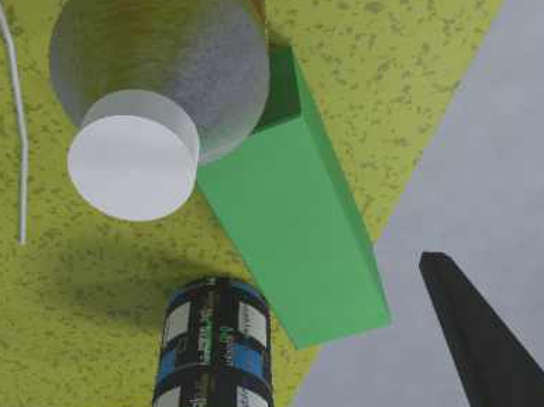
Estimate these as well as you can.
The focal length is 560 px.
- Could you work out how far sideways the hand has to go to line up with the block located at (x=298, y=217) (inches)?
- Lining my fingers up with the block located at (x=298, y=217) takes a sideways move of 1.8 inches to the right.
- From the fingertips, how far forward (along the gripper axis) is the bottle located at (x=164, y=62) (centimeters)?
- The fingertips would draw level with the bottle located at (x=164, y=62) after a forward move of 5.4 centimeters.
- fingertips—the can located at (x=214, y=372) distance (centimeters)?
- The can located at (x=214, y=372) lies roughly 22.8 centimeters from the fingertips.
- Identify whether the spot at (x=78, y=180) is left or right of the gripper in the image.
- Measured against the claw, the spot at (x=78, y=180) lies left.
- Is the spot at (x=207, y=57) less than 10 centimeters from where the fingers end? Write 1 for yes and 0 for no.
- 1
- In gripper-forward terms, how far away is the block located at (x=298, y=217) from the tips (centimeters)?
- Moving straight along its axis, the tool tip reaches the level of the block located at (x=298, y=217) after 12.2 centimeters.
